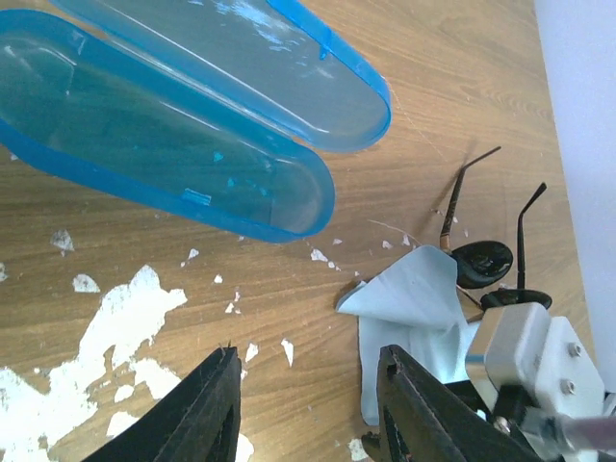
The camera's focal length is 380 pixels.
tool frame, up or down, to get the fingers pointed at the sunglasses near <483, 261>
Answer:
It's down.
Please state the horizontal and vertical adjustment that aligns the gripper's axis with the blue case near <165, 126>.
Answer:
Shift 2.7 inches to the left and 1.6 inches up.
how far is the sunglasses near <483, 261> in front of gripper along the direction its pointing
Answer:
The sunglasses near <483, 261> are 7.4 inches ahead.
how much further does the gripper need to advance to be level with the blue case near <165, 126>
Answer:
About 4.5 inches, forward only.
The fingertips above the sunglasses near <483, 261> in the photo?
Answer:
No.
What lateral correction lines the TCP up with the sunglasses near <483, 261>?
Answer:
Roughly 5.5 inches to the right.
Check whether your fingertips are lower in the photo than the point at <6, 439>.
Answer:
No.
